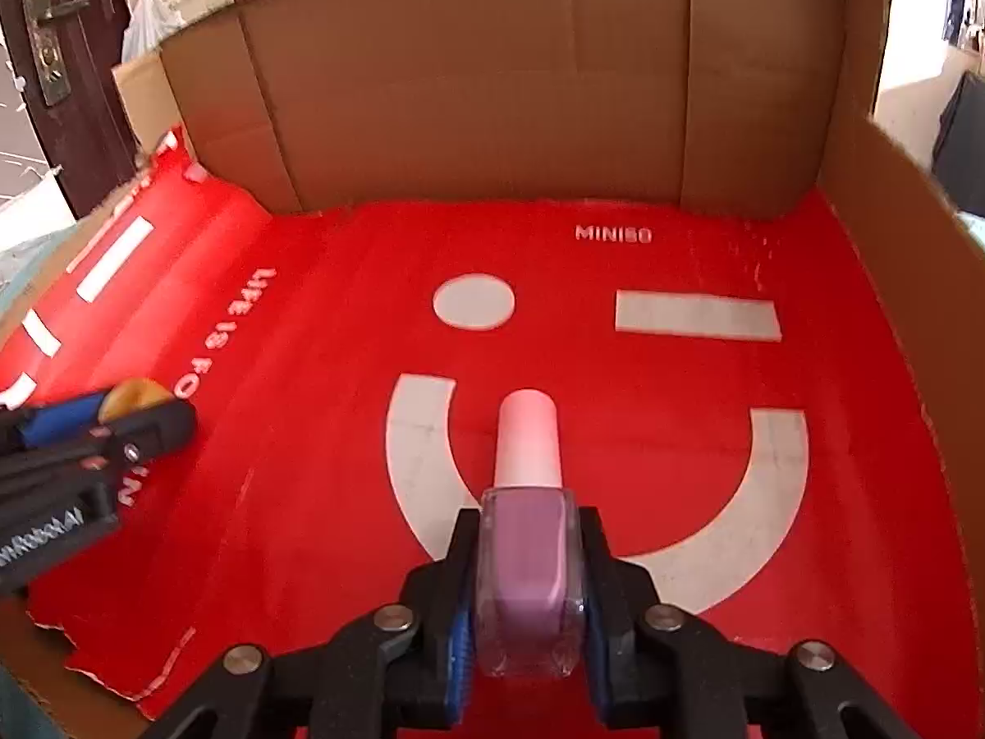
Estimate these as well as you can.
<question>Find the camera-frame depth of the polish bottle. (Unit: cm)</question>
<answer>roughly 8.9 cm</answer>
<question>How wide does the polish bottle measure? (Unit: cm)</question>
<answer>roughly 2.0 cm</answer>
